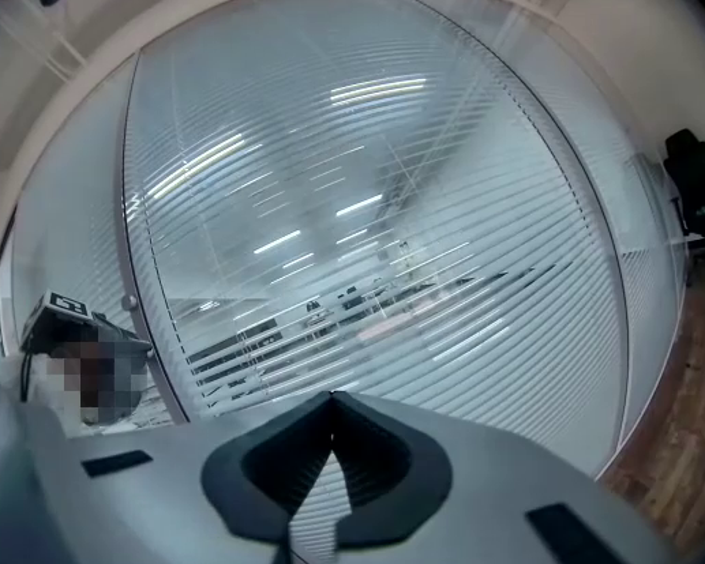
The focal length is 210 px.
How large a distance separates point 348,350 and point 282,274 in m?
0.16

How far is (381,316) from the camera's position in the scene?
0.31 m

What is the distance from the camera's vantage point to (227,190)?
1.028 feet

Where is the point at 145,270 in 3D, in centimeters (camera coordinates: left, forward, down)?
(40.2, 28.8, -3.0)

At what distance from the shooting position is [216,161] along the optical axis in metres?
0.32

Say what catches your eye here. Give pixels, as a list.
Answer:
- black office chair [704,180]

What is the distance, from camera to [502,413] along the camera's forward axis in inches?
12.12

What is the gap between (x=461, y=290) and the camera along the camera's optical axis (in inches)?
12.65

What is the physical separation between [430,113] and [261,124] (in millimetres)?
336

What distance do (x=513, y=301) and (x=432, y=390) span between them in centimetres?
21.3

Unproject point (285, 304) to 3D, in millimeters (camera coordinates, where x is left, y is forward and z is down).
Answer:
(103, 304, 34)

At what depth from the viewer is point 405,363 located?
30.7cm

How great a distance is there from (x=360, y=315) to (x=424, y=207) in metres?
0.21

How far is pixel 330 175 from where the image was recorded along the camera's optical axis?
32.5cm

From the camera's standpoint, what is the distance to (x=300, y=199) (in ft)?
1.05
